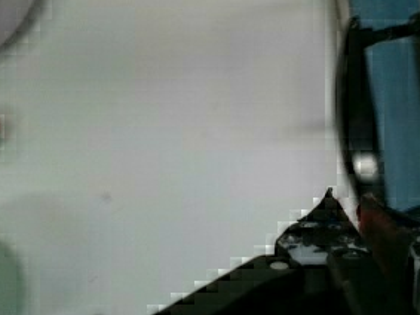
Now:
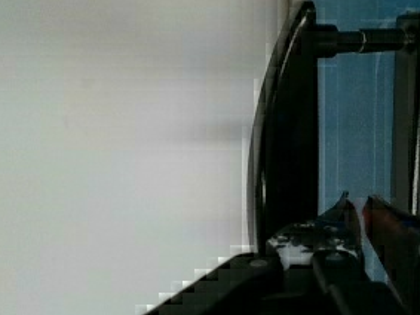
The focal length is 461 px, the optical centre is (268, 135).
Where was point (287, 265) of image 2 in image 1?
on the gripper
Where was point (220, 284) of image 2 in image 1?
on the gripper
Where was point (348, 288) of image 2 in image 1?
on the gripper
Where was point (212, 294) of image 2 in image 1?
on the gripper
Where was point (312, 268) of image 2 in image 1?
on the gripper
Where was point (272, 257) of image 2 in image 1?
on the gripper
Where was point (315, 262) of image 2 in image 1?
on the gripper
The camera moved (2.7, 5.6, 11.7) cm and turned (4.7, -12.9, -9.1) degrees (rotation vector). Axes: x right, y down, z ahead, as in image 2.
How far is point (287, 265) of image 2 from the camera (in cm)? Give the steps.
In image 1: it moves with the camera, so can't triangulate
Depth by eye ≈ 11.5 cm
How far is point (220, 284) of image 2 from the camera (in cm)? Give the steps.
In image 1: it moves with the camera, so can't triangulate
Depth by eye ≈ 10.8 cm
